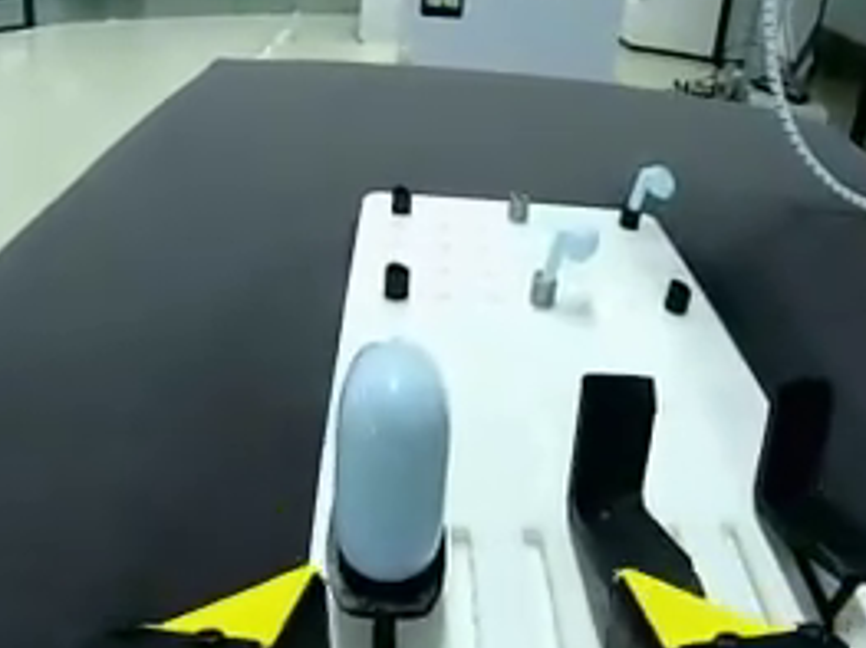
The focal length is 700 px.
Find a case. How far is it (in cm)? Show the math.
Position in the image: (390, 475)
Opposite edges: (334, 473), (445, 480)
Span in the image = √((445 − 334)² + (480 − 473)²) = 111 px
Physical span ≈ 2.3 cm
Distance from the camera = focal length × physical span / span in the image = 700 × 2.3 / 111 = 14.5 cm
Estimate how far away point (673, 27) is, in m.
3.887
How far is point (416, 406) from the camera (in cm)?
13.5
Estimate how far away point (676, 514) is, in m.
0.195
